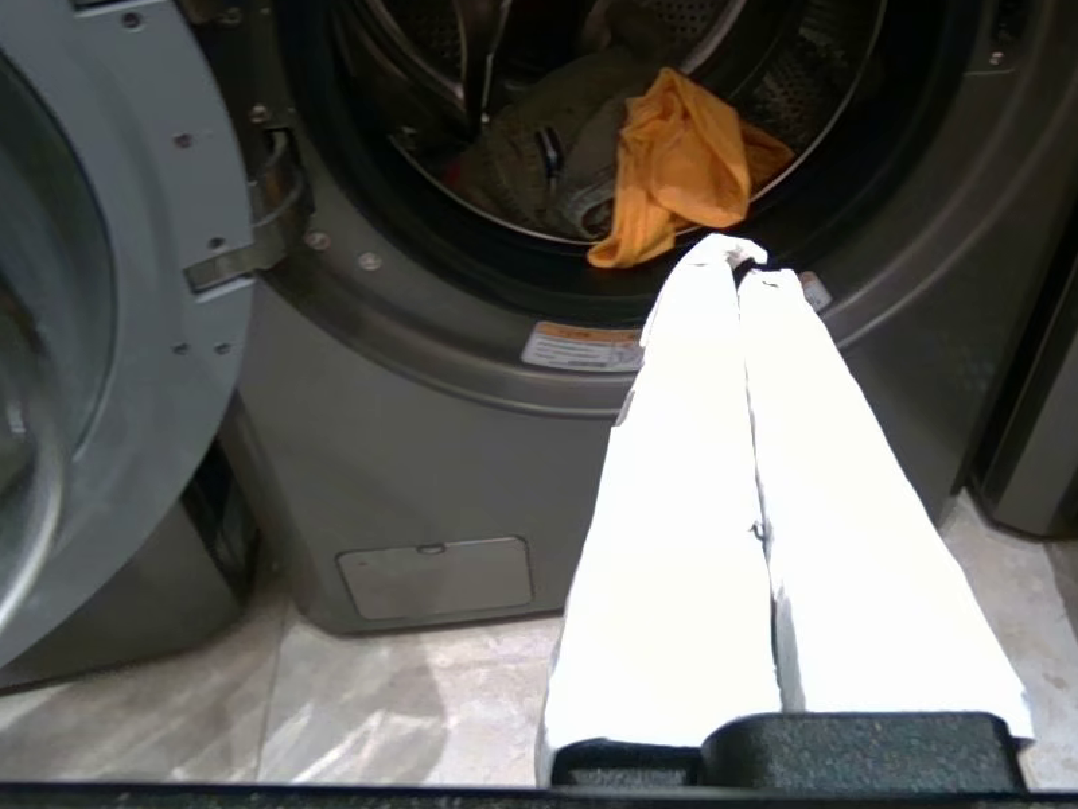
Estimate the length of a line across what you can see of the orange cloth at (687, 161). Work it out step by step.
True span ≈ 16.6 cm
Endpoints: (612, 267), (728, 105)
Span in the image = √((728 - 612)² + (267 - 105)²) = 199 px
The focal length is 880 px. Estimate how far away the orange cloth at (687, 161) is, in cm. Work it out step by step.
Distance from the camera = focal length × true span / span in the image = 880 × 16.6 / 199 = 73.4 cm
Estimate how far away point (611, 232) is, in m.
0.71
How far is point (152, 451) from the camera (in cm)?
50.7
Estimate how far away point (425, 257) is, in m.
0.60
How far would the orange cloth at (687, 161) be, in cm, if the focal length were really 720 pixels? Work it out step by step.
Distance from the camera = focal length × true span / span in the image = 720 × 16.6 / 199 = 60.1 cm
